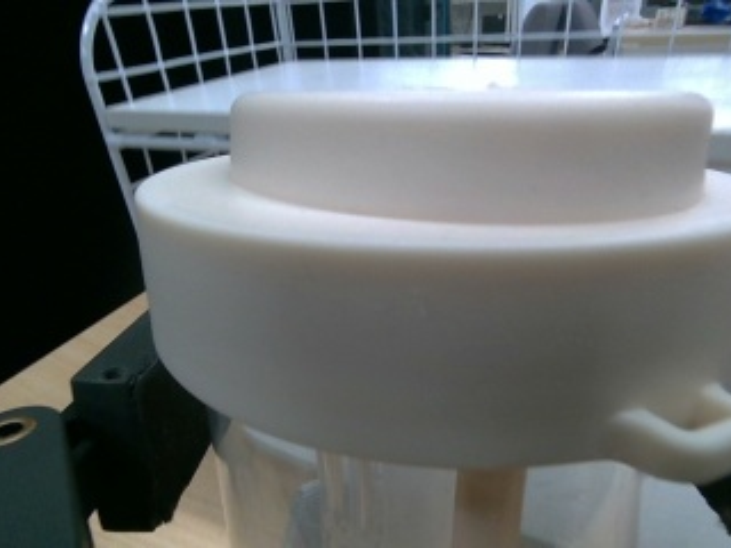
Based on this photo, what's the distance between the spot at 576,377 and the lid located at 448,284 in mm?
Answer: Close to 16 millimeters.
Based on this photo, what's the distance between the spot at 547,179 and the spot at 149,432 in mm?
Answer: Close to 63 millimeters.
Based on this photo, what's the distance between the spot at 316,281 and the spot at 183,524 in mm?
Answer: Close to 297 millimeters.
Based on this photo, what's the distance between the spot at 117,464 and the spot at 213,243 in mm?
Answer: Close to 44 millimeters.
Say the depth of the lid located at 448,284. Answer in mm.
Answer: 43 millimeters or so.
What's the distance from my viewpoint to the spot at 117,464 in mm?
Answer: Looks like 73 millimeters.
